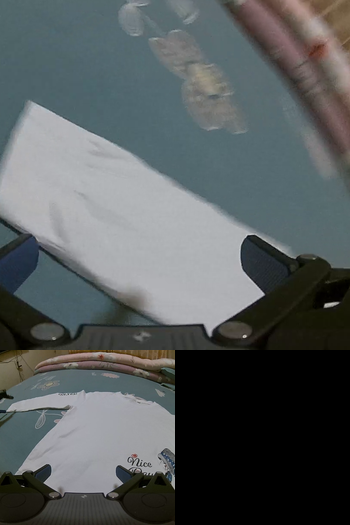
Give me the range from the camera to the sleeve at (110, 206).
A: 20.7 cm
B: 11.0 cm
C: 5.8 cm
A

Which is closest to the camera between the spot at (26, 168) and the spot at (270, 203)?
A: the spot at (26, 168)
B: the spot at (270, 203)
A

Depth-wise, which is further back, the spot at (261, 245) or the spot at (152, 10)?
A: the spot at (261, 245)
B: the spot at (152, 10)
B

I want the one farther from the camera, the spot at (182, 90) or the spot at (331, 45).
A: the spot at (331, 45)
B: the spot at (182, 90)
A

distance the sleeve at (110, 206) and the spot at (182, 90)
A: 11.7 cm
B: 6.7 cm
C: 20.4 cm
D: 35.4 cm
C

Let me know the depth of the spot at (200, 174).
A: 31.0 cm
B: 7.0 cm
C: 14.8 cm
A

